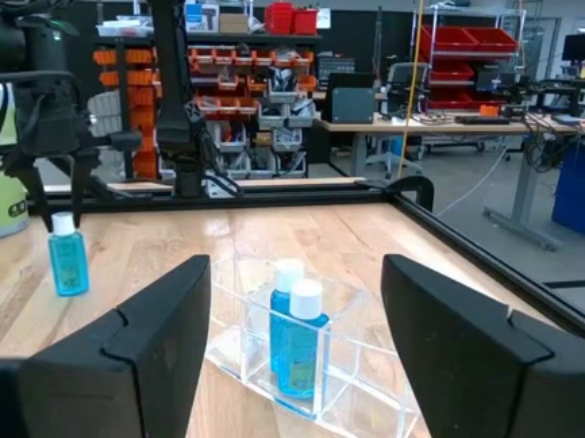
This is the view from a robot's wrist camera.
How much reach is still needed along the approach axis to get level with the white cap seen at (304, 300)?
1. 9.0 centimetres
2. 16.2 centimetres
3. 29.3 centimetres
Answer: 2. 16.2 centimetres
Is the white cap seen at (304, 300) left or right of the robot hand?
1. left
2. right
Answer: 2. right
